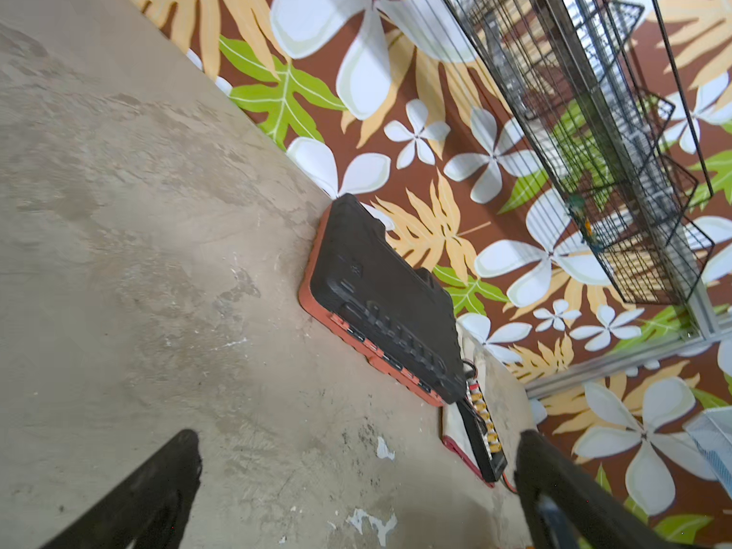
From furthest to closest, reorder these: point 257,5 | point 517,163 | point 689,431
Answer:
1. point 689,431
2. point 517,163
3. point 257,5

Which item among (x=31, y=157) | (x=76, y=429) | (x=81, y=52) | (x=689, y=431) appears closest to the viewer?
(x=76, y=429)

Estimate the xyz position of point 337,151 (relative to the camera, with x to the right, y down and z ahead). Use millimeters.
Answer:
(-47, -190, 524)

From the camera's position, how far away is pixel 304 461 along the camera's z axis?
0.916 feet

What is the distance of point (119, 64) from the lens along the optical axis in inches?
12.73

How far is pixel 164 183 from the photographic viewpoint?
0.299 m

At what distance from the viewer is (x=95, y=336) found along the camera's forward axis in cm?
20.7

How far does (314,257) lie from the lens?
1.260 feet

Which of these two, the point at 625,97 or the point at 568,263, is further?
the point at 568,263

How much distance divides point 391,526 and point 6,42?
0.513 metres

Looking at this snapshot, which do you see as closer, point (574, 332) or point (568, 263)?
point (568, 263)

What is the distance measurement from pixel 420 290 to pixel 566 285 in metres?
0.382

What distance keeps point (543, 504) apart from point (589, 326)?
812 mm

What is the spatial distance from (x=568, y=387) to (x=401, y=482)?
692 mm

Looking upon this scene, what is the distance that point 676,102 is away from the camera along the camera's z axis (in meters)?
0.442

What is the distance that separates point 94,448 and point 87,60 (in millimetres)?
324

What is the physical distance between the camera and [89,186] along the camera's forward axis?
24.6cm

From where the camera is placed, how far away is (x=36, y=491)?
6.31 inches

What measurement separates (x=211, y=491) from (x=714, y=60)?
2.299 ft

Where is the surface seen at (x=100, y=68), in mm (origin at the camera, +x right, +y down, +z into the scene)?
(-258, -188, 304)

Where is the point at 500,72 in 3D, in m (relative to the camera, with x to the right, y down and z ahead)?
(0.134, -0.189, 0.322)

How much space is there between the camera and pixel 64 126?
252 millimetres

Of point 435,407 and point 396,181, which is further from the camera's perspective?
point 396,181
